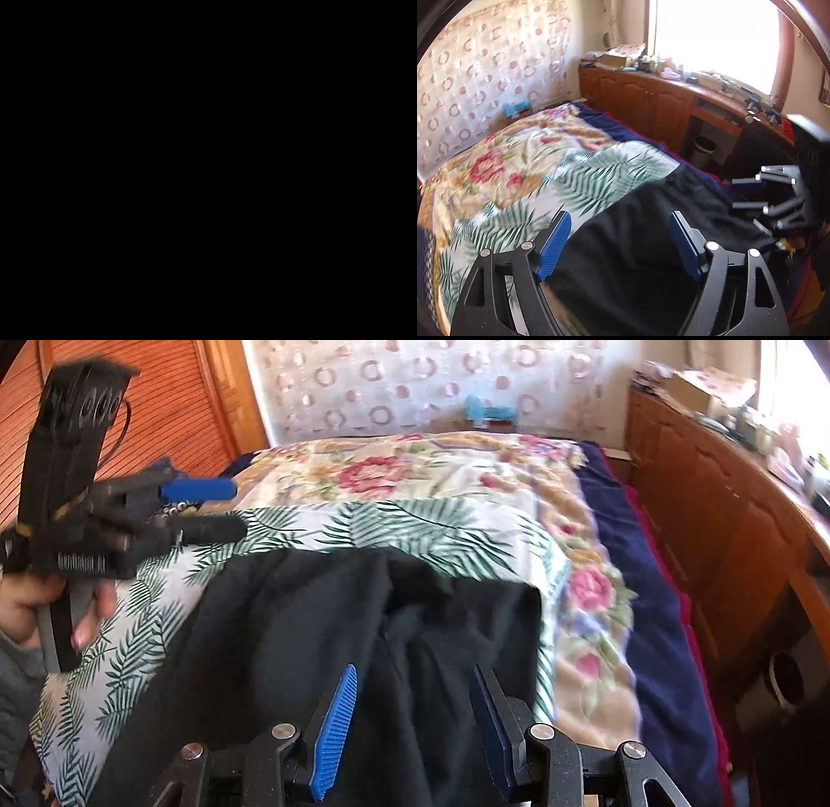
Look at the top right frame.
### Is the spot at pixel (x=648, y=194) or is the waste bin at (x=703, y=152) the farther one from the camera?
the waste bin at (x=703, y=152)

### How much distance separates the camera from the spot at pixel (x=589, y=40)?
55.3 inches.

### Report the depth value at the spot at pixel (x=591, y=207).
It's roughly 8.9 inches from the lens.

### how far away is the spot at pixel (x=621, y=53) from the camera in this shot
49.9 inches from the camera.

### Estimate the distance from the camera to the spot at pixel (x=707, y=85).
I'd estimate 41.6 inches.

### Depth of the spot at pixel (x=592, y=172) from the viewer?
Looks like 10.8 inches.

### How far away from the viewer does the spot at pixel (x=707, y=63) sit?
Estimated at 40.2 inches.

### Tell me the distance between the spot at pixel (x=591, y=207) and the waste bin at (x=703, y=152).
It's about 50.2 inches.

